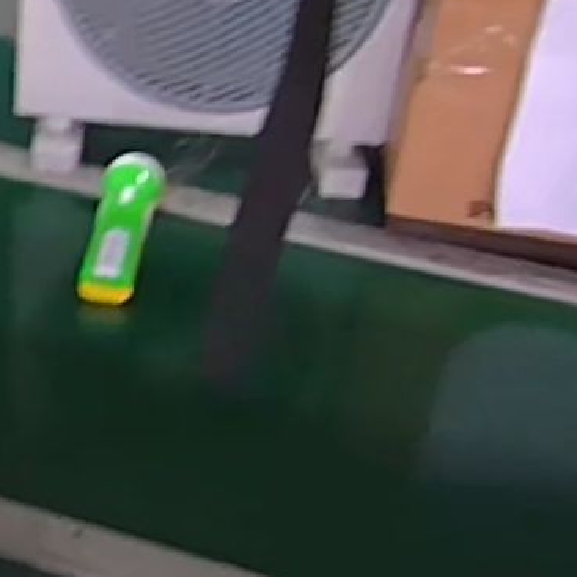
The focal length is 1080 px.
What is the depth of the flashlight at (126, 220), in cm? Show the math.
Endpoints: (141, 152), (96, 306)
Physical size ≈ 14.3 cm
Size in pixels = √((141 − 96)² + (306 − 152)²) = 160 px
Distance = focal length × physical size ÷ size in pixels = 1080 × 14.3 ÷ 160 = 96.5 cm
